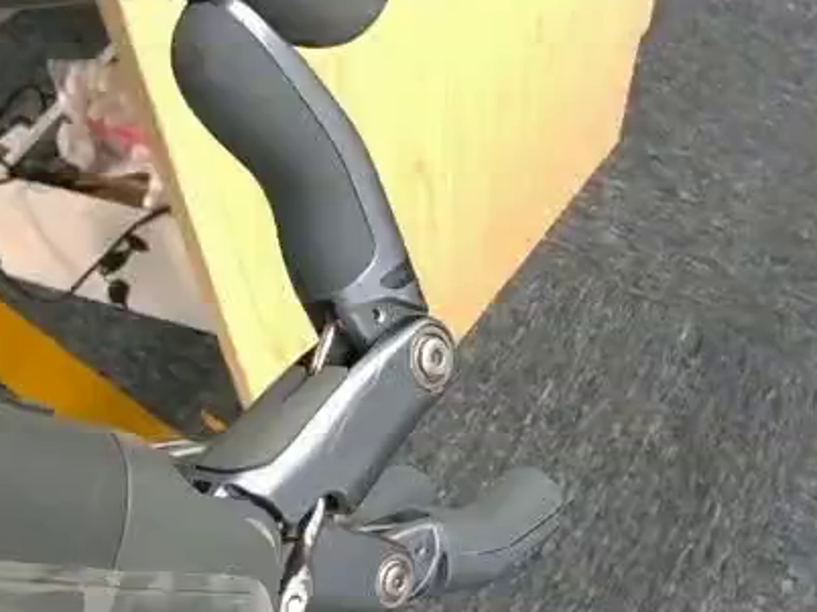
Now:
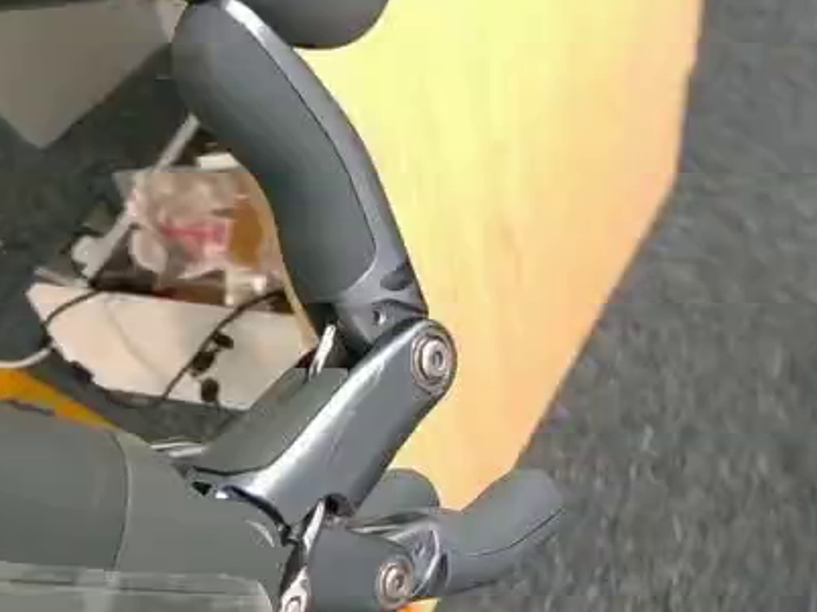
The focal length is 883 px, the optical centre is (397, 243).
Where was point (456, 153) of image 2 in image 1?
[364, 71]
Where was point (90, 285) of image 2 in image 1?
[8, 171]
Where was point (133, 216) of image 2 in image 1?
[63, 107]
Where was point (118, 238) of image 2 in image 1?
[46, 128]
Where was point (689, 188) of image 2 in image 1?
[629, 151]
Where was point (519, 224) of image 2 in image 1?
[433, 157]
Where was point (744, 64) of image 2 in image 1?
[706, 34]
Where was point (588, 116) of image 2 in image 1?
[522, 59]
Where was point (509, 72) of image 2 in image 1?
out of view
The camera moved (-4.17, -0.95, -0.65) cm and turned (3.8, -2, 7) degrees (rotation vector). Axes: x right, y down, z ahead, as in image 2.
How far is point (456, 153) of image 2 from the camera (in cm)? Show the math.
In image 1: (364, 71)
Lens distortion: small
Without the rotation = (364, 71) rotated by (-3.8, 2, -7) degrees = (378, 134)
Disparity in x = 378 − 456 = -78 px
Pixels from centre = 378 − 397 = -19 px
Depth = (focal length × move right − pixels from centre × move ahead) / disparity = (883 × (-4.17) − (-19) × (-0.65)) / (-78) = (-3682.11 − 12.35) / (-78) = -3694.46 / (-78) = 47.4 cm
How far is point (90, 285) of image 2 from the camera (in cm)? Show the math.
In image 1: (8, 171)
Lens distortion: small
Without the rotation = (8, 171) rotated by (-3.8, 2, -7) degrees = (43, 275)
Disparity in x = 43 − 90 = -47 px
Pixels from centre = 43 − 397 = -354 px
Depth = (focal length × move right − pixels from centre × move ahead) / disparity = (883 × (-4.17) − (-354) × (-0.65)) / (-47) = (-3682.11 − 230.1) / (-47) = -3912.21 / (-47) = 83.2 cm
